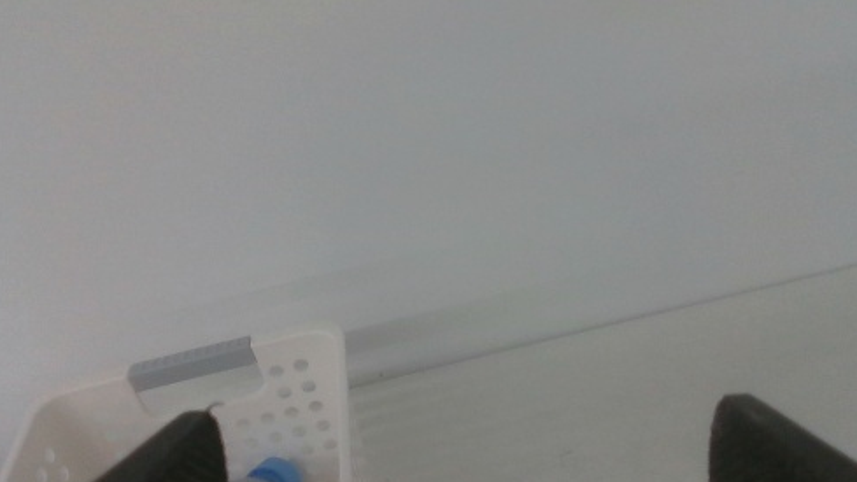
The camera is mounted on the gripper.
1. What is the fingertip distance to the blue cap @ column 274, row 475? I need it in m. Just the number.
0.389
